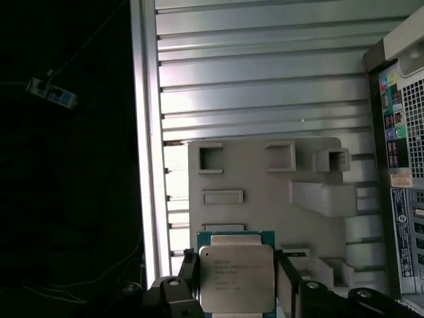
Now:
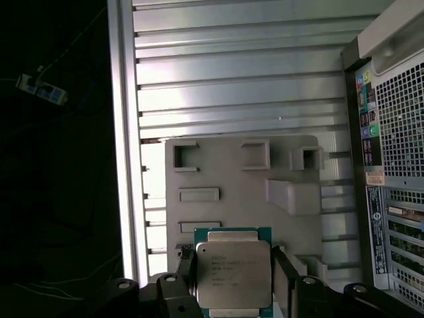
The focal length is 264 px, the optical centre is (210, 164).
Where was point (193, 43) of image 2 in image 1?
[216, 46]
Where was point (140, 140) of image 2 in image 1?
[163, 142]
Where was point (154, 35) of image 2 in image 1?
[176, 38]
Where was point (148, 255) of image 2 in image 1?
[170, 257]
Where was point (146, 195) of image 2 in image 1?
[169, 197]
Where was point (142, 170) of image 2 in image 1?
[165, 172]
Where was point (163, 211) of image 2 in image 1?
[187, 213]
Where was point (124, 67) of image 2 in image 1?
[147, 70]
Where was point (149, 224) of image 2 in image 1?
[171, 227]
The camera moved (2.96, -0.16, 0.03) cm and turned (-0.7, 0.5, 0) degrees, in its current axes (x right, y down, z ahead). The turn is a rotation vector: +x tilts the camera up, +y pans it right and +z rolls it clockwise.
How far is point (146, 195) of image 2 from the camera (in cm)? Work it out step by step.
In image 1: (169, 197)
Lens distortion: small
Corrected for the turn = (169, 197) rotated by (0.7, -0.5, 0) degrees = (167, 194)
Disparity in x = 167 - 146 = 21 px
Pixels from centre = 167 - 210 = -43 px
Depth = (focal length · move right - pixels from centre · move ahead) / disparity = (264 · 2.96 - (-43) · 0.03) / 21 = (781.44 - (-1.29)) / 21 = 782.73 / 21 = 37.3 cm
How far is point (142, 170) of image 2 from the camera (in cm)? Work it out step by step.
In image 1: (165, 172)
Lens distortion: small
Corrected for the turn = (165, 172) rotated by (0.7, -0.5, 0) degrees = (163, 169)
Disparity in x = 163 - 142 = 21 px
Pixels from centre = 163 - 210 = -47 px
Depth = (focal length · move right - pixels from centre · move ahead) / disparity = (264 · 2.96 - (-47) · 0.03) / 21 = (781.44 - (-1.41)) / 21 = 782.85 / 21 = 37.3 cm
